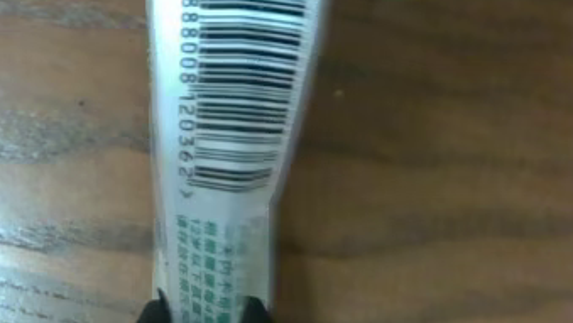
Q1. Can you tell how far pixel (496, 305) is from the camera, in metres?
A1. About 0.151 m.

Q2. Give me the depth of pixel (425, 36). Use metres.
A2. About 0.132 m.

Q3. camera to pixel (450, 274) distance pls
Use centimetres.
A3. About 14.6 cm.

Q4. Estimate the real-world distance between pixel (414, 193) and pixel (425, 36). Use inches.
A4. About 1.5 in.

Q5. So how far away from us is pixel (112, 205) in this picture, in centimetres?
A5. About 12.2 cm.

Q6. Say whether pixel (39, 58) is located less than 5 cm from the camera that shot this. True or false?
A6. False.

